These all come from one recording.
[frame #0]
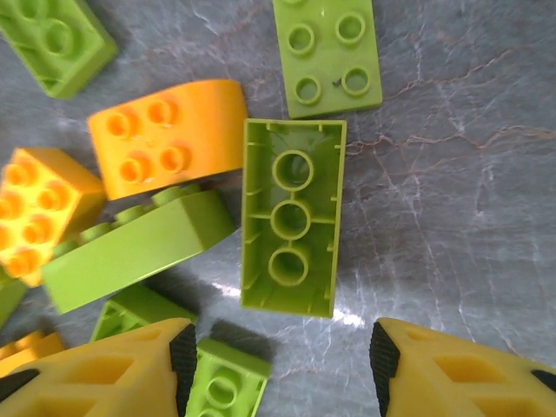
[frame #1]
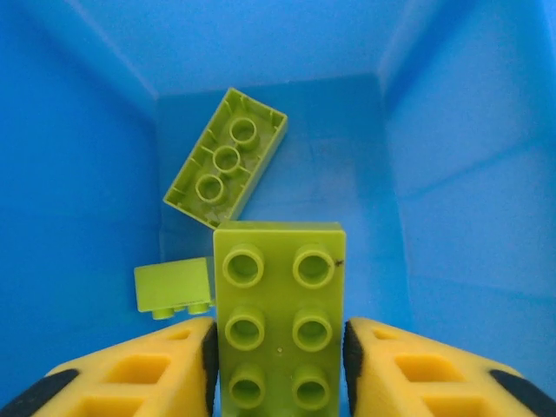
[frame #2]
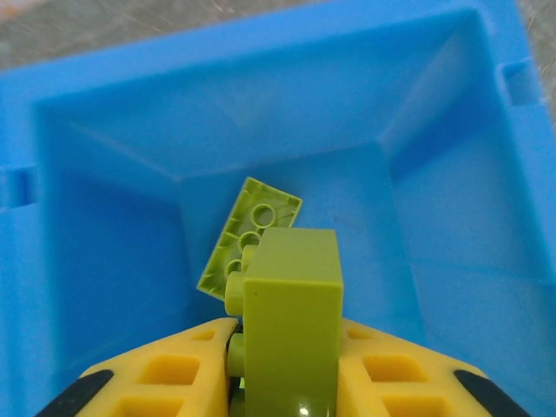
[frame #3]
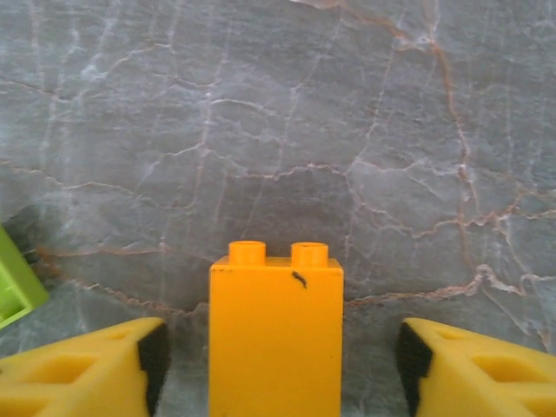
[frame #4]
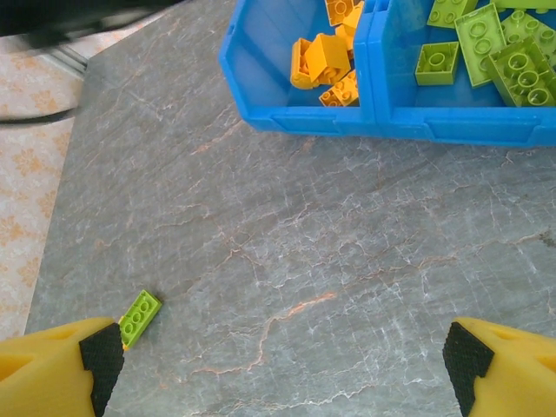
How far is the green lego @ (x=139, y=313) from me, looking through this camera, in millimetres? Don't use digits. four hundred twenty-two millimetres
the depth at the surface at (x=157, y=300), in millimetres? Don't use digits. four hundred twenty-six millimetres
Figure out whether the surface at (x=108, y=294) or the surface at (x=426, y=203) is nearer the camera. the surface at (x=426, y=203)
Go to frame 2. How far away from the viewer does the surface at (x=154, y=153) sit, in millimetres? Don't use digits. one hundred fifty-four millimetres
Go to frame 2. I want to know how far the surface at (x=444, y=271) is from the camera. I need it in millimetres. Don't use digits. one hundred forty-seven millimetres
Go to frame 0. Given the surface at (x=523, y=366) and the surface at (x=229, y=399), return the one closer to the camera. the surface at (x=523, y=366)
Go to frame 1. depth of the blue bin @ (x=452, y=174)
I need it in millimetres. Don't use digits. one hundred eighteen millimetres
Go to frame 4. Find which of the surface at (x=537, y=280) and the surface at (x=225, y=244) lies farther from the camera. the surface at (x=225, y=244)
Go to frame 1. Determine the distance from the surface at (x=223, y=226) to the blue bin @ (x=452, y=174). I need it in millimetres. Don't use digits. eighty-three millimetres
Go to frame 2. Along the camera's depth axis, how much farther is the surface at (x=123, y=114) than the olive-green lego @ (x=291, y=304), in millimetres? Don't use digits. fifty millimetres
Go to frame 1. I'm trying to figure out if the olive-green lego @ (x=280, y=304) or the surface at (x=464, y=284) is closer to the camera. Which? the olive-green lego @ (x=280, y=304)
